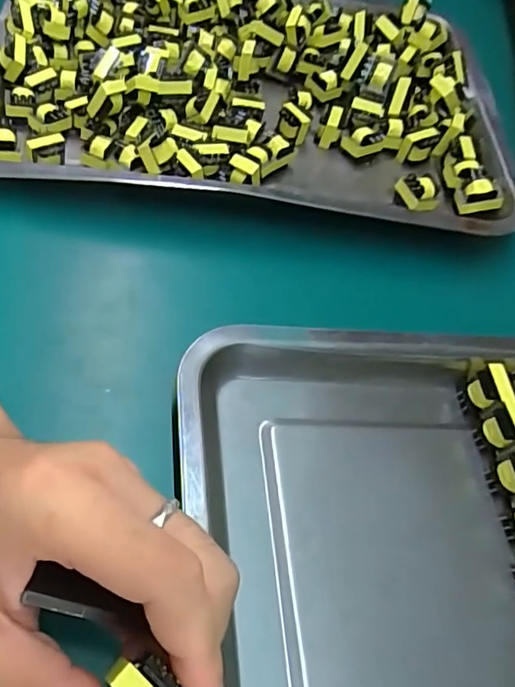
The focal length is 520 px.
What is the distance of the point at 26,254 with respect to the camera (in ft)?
1.016

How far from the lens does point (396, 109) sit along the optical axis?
443mm

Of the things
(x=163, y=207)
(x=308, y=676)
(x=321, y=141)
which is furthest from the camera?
(x=321, y=141)

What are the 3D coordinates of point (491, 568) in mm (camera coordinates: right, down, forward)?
(110, 113, 279)

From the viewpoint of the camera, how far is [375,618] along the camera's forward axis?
0.803ft

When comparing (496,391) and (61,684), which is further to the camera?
(496,391)

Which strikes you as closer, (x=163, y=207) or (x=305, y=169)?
(x=163, y=207)

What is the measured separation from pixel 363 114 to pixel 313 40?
84mm

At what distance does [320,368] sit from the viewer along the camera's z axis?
310 millimetres

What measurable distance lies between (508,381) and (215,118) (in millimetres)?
250

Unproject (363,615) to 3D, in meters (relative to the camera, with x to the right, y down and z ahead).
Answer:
(0.045, 0.126, 0.244)

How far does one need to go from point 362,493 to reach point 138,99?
299 mm

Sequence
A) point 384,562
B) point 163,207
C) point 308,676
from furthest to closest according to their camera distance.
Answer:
1. point 163,207
2. point 384,562
3. point 308,676

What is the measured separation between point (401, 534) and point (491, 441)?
2.93 inches

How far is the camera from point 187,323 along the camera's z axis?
344 mm

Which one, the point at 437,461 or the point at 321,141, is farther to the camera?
the point at 321,141

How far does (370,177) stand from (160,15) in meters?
0.218

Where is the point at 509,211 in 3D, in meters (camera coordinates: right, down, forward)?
(0.157, -0.083, 0.402)

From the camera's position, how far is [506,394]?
1.024 feet

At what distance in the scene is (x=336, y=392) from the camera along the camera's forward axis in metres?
0.311

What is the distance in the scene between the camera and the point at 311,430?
29.3 centimetres

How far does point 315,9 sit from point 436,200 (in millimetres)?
230

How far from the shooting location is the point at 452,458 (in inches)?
12.19
